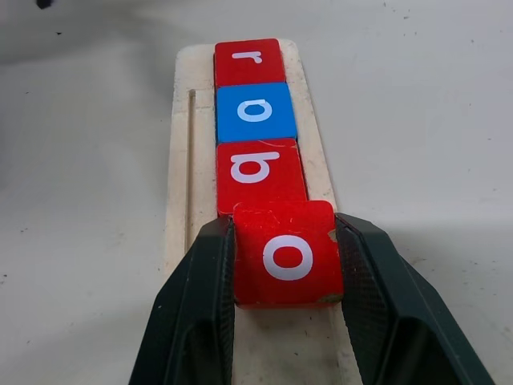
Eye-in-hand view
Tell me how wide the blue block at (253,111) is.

About 3.1cm across.

